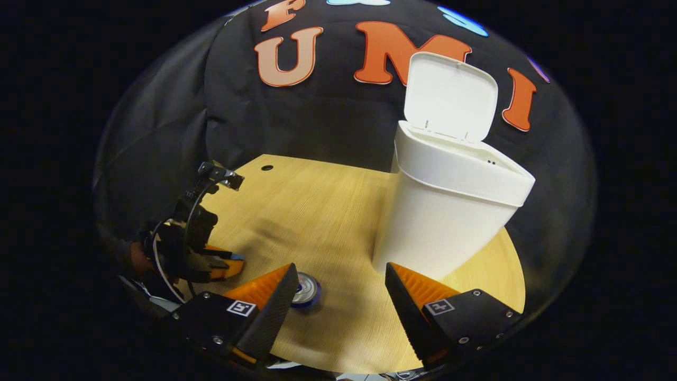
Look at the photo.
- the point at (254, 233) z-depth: 38.9 cm
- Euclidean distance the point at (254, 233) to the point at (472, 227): 45.6 cm
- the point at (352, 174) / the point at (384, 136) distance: 20.5 cm
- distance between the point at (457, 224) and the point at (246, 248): 42.3 cm
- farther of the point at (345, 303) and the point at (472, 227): the point at (345, 303)
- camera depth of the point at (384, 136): 55.8 cm
